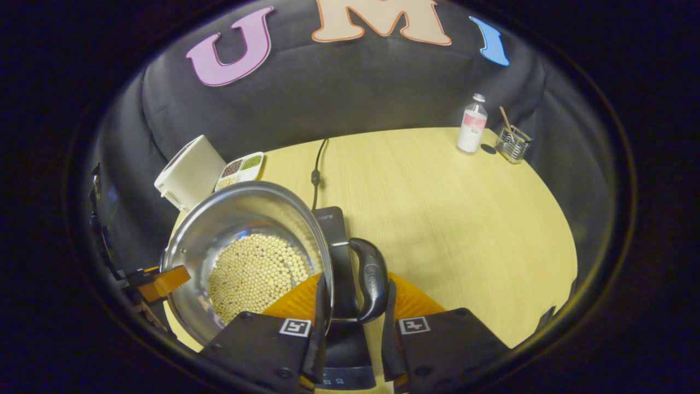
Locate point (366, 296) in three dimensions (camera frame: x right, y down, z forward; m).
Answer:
(0.011, 0.077, 0.109)

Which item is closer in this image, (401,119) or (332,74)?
(332,74)

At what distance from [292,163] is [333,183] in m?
0.154

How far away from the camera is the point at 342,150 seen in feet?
1.542

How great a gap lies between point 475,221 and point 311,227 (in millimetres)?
306

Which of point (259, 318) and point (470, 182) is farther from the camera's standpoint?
point (470, 182)

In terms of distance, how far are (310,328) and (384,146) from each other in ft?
1.568

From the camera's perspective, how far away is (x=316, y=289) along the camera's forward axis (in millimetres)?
111

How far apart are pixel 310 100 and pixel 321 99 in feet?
0.093

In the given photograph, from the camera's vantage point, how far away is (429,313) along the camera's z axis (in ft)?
0.239

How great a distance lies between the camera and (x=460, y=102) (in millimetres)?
416

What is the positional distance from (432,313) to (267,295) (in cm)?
20.1

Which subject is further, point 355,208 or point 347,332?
point 355,208

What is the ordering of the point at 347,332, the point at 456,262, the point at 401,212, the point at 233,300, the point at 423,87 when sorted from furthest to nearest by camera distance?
the point at 423,87 → the point at 401,212 → the point at 456,262 → the point at 233,300 → the point at 347,332

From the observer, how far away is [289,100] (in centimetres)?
38.2

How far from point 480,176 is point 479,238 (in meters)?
0.195

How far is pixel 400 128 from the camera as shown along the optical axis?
51.4cm

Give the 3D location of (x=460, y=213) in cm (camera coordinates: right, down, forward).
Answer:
(21.5, 2.7, 29.7)

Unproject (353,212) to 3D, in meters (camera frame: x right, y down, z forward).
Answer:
(0.005, 0.023, 0.333)

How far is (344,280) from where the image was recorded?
0.185 metres

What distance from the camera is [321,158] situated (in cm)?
45.6

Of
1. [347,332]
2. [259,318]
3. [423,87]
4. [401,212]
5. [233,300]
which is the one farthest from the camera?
[423,87]

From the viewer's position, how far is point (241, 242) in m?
0.234
